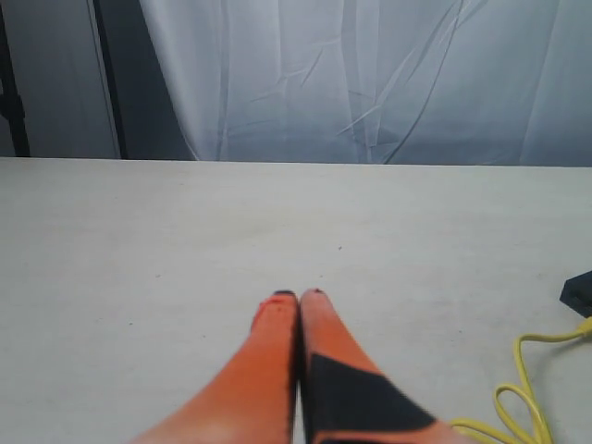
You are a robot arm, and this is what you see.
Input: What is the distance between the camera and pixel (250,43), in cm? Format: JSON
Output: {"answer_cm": 72.7}
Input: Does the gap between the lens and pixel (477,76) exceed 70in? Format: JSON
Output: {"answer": false}
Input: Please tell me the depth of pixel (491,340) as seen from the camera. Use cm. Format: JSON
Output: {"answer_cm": 39.9}
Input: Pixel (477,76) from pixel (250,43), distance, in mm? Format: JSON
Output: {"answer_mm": 369}
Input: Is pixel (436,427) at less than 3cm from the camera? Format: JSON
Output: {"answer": false}
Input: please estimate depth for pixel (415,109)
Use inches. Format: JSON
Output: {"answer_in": 30.2}
